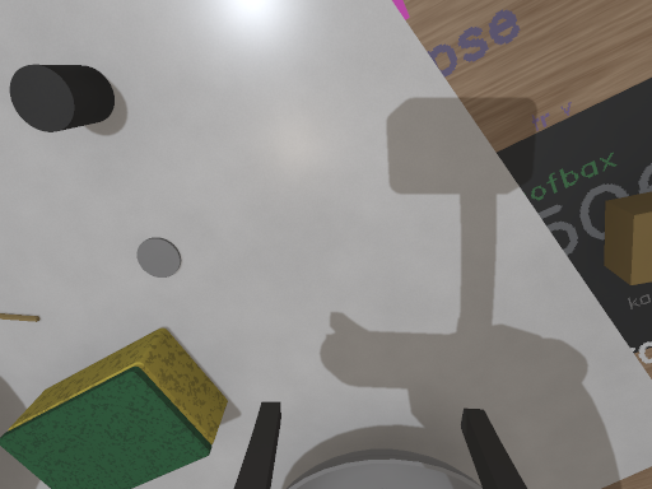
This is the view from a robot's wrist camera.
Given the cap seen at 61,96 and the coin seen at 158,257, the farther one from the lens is the coin.
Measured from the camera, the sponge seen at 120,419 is 20.5 centimeters away.
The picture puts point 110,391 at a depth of 19.8 centimeters.
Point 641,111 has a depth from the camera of 17.8 centimeters.
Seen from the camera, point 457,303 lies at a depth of 21.7 centimeters.
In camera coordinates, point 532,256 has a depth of 20.5 centimeters.
